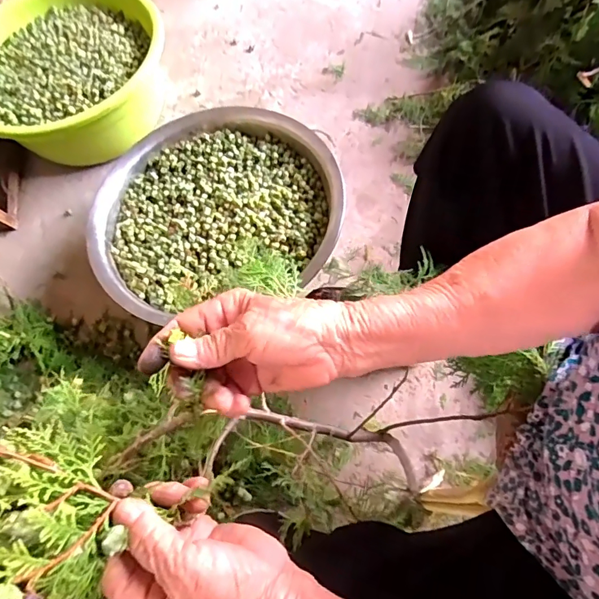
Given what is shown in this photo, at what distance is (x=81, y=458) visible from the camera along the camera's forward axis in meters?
0.26

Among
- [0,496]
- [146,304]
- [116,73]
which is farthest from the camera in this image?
[116,73]

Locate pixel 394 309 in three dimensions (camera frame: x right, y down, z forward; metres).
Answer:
(0.062, 0.006, 0.283)

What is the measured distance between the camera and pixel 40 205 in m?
0.97

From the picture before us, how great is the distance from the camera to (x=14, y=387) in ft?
2.72

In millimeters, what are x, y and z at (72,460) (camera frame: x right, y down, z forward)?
(-132, 94, 262)

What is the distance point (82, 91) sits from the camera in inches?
34.57

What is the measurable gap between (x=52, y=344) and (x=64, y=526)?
68.0cm

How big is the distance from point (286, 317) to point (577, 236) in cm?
19.3

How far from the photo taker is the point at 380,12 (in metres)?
1.06

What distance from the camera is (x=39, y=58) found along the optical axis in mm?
929

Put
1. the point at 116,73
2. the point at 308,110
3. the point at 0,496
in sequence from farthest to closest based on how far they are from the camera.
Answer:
1. the point at 308,110
2. the point at 116,73
3. the point at 0,496

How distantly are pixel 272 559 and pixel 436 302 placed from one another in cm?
18.8

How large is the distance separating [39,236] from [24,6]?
20.55 inches

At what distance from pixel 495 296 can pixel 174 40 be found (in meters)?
1.15

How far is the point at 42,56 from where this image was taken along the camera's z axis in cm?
92.8

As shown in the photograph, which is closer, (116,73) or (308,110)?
(116,73)

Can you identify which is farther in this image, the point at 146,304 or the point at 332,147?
the point at 332,147

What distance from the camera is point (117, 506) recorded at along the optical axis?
257 millimetres

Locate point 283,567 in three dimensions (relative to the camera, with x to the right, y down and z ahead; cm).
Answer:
(-0.9, 16.0, 26.7)

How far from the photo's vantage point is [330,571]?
0.37m

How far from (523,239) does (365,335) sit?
0.409ft

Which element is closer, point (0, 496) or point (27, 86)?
point (0, 496)
